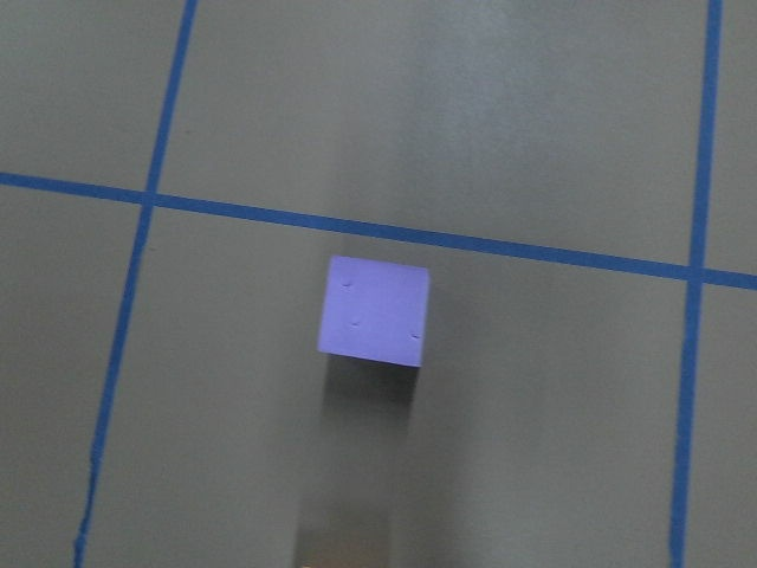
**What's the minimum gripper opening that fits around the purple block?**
6.2 centimetres

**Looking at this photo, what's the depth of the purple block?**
32.7 centimetres

